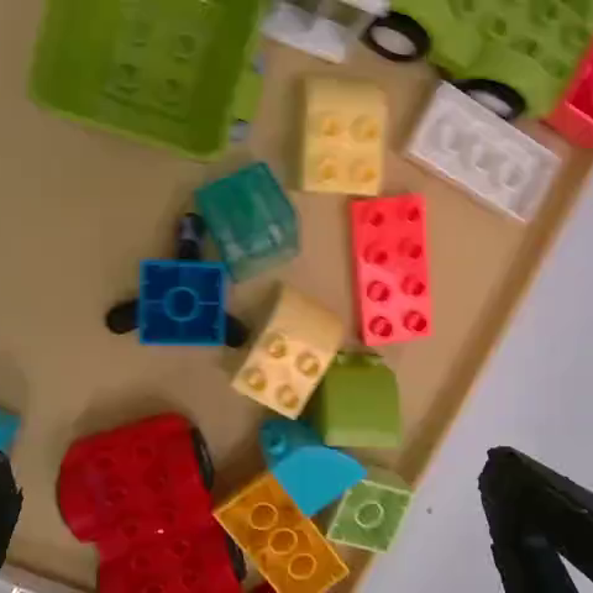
The displacement from the fingertips to the orange-yellow block near (282, 531) in the end-effector frame is 14 mm right, 114 mm down and 77 mm forward.
Measured in the wrist cam image, the green car near (517, 43)'s vertical distance from the end effector's aim line is 81 mm up.
Lining my fingers up with the green car near (517, 43) takes a sideways move of 104 mm right.
For the fingertips to be even with the green car near (517, 43), the arm must advance 142 mm.
